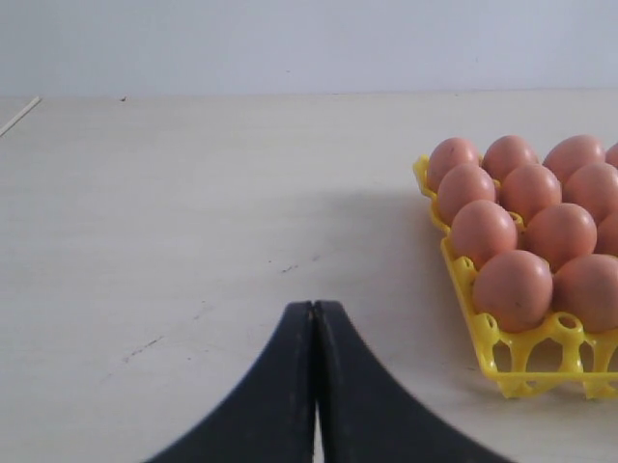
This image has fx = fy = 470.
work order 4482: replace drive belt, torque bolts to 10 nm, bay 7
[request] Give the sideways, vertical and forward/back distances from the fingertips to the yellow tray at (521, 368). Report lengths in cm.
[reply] right by 12.0, then down by 10.7, then forward by 12.2
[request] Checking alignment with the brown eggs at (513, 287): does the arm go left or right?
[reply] right
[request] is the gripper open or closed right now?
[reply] it looks closed, since the dark tips come together in a point.
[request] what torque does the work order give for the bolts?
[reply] the bolts should be torqued to 10 nm.
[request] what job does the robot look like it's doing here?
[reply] possibly handling eggs
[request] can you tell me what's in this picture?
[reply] a dark pointed gripper reaches over a pale, mostly empty tabletop, with a yellow tray of brown eggs on the right side.
